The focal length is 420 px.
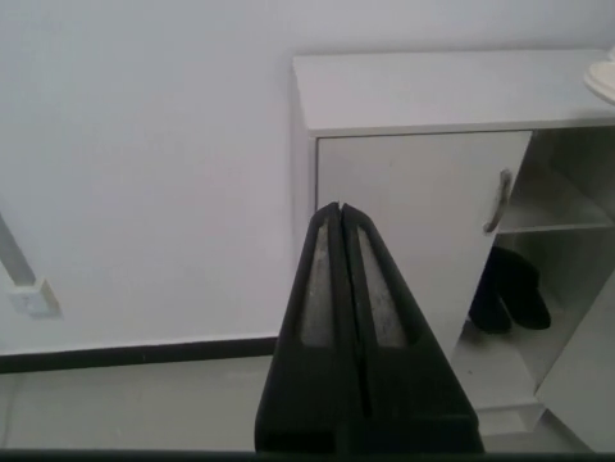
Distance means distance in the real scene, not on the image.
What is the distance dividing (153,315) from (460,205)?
0.701 meters

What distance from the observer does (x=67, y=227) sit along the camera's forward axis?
746 millimetres

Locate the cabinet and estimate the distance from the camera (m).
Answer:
[436, 89], 0.482 m

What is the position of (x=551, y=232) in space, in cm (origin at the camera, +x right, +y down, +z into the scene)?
(44.3, 0.4, 75.9)

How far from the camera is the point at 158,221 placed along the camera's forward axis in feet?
2.477

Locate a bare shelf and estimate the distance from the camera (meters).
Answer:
(551, 211), 0.635 meters

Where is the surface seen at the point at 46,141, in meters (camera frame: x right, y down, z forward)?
(-0.403, -0.137, 0.645)

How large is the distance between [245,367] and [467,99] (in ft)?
2.549

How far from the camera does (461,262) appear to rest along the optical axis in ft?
1.736

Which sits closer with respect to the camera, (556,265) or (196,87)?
(196,87)

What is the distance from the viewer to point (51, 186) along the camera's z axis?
693 millimetres

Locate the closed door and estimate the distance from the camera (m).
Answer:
[411, 220], 0.472 m

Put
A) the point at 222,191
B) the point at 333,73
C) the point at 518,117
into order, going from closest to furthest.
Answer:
1. the point at 518,117
2. the point at 333,73
3. the point at 222,191

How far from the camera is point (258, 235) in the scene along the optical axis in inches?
31.39

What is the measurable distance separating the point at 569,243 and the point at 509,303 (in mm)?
143

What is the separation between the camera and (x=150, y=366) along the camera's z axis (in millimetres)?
989

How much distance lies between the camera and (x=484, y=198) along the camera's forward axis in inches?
18.52

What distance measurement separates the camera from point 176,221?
759 millimetres

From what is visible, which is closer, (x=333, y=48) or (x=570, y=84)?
(x=570, y=84)

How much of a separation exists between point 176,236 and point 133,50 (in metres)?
0.329
